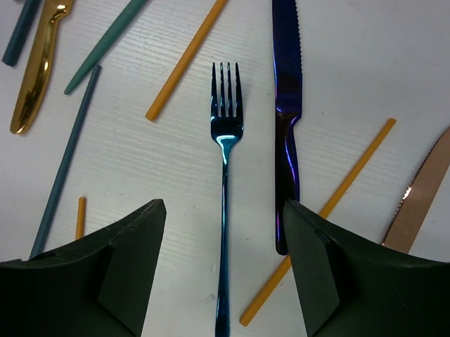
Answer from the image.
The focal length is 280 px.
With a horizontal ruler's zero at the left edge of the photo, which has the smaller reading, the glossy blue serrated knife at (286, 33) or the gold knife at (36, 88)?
The gold knife.
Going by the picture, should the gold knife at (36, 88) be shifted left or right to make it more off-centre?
Left.
